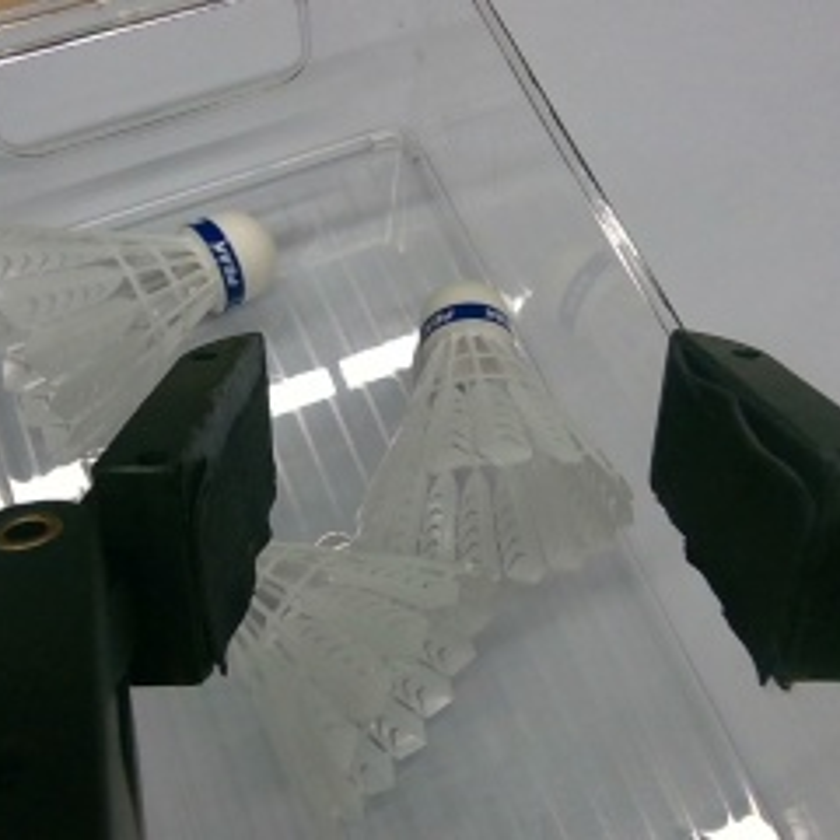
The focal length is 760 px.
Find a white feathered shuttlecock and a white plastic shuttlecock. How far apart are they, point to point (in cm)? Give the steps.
White feathered shuttlecock: pixel (348, 656), depth: about 14.4 cm
White plastic shuttlecock: pixel (498, 498), depth: about 20.8 cm
Difference in the image plane: about 4.3 cm
Depth difference = 20.8 - 14.4 = 6.4 cm
Straight-line distance = sqrt(difference in the image plane^2 + depth difference^2) = sqrt(4.3^2 + 6.4^2) = 7.7 cm
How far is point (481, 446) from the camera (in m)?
0.160
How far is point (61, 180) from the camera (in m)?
0.242
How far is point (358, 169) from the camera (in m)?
0.251
